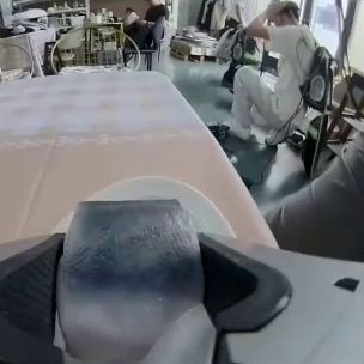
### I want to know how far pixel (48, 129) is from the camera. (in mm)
Approximately 173 mm.

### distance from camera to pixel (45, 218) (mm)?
Somewhere near 115 mm.

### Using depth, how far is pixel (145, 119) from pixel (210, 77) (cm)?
Best guess: 292.0 cm.

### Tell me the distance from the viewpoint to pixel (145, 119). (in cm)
Pixel (145, 119) sits about 22.1 cm away.

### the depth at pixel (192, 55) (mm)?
Around 3217 mm.

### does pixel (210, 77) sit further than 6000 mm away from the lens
no

